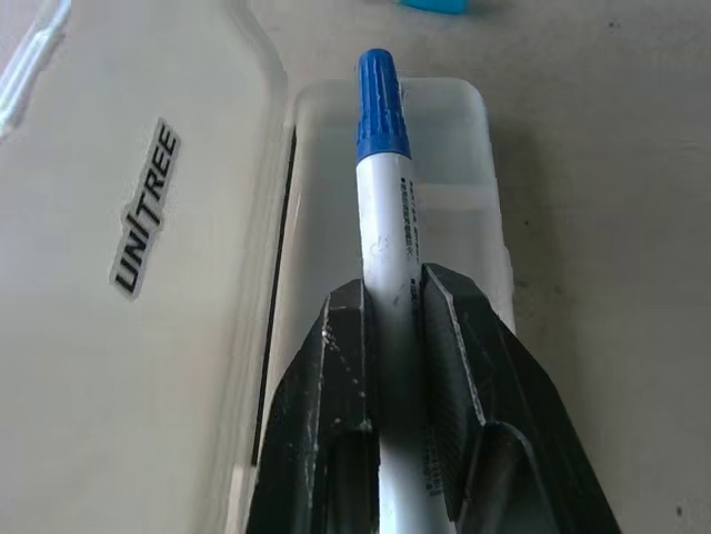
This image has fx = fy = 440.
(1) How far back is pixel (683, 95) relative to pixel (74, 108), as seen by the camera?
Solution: 10.6 cm
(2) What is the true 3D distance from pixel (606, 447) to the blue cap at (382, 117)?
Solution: 12.2 cm
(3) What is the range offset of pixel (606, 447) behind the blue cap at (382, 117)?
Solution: 2.3 cm
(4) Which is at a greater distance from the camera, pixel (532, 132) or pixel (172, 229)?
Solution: Pixel (532, 132)
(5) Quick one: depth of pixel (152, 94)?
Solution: 12.4 cm
